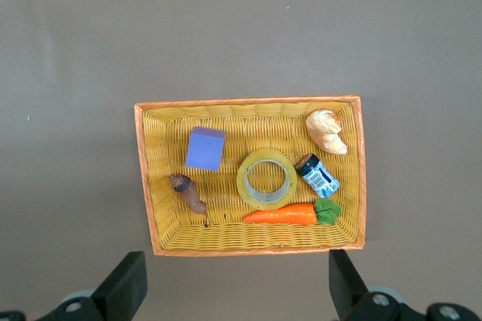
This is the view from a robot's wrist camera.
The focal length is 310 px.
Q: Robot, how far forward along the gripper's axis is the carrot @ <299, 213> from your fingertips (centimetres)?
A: 41.8 centimetres.
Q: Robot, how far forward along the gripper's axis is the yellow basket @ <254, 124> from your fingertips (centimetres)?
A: 44.7 centimetres.
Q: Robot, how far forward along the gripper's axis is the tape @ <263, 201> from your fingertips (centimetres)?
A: 41.2 centimetres.
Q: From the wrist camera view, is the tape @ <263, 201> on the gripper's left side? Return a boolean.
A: False
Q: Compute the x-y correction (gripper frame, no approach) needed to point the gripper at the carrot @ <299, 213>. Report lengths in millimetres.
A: 92 millimetres right / 126 millimetres down.
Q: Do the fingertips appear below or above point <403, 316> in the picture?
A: Above.
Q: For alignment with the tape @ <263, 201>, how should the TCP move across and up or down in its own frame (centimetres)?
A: 2.3 centimetres right / 10.0 centimetres down.
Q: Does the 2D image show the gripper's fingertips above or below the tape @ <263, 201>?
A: Below.
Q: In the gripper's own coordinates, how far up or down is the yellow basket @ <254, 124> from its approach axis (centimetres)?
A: 4.1 centimetres up.
